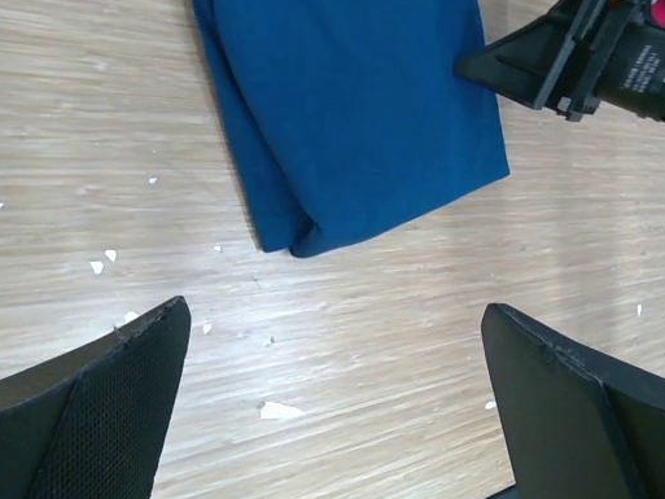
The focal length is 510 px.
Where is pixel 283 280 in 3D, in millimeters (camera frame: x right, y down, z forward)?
(-35, 22, 368)

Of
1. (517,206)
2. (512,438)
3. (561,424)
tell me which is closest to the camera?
(561,424)

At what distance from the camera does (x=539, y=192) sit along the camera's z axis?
50.7 centimetres

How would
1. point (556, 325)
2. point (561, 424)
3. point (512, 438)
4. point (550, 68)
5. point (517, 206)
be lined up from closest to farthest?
1. point (561, 424)
2. point (512, 438)
3. point (550, 68)
4. point (517, 206)
5. point (556, 325)

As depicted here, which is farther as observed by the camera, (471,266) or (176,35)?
(471,266)

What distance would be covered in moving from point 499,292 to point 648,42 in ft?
0.805

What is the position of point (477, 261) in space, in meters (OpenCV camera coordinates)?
(0.135, 0.011, 0.468)

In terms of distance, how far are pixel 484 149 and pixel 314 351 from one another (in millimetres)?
226

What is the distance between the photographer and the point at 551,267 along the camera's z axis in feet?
1.720

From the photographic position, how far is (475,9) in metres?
0.413

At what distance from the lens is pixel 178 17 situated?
31.9 cm

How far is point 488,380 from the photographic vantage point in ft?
1.593

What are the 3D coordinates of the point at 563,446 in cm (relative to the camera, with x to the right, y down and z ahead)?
(4.4, 3.7, 9.4)

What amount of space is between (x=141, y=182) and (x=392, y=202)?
0.565 ft

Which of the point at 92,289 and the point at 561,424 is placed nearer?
the point at 561,424

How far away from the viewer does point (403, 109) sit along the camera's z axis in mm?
378

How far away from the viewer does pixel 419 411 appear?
1.453 feet

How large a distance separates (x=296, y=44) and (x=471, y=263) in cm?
24.9

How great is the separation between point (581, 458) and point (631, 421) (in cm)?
1.9

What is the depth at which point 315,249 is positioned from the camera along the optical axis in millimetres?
352

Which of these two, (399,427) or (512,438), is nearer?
(512,438)

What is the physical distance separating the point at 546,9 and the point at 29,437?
22.12 inches

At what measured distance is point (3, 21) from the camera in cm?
27.4
